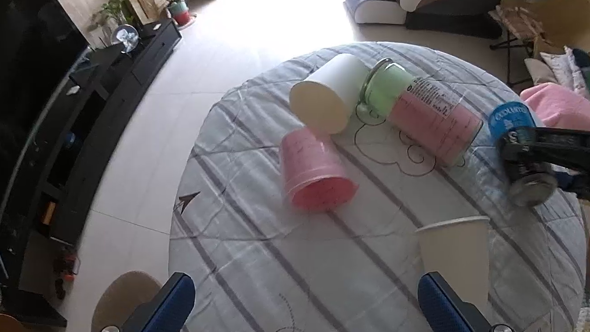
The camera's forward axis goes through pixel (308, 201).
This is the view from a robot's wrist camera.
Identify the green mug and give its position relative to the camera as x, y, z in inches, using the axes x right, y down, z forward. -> 3.4, -4.6, 10.6
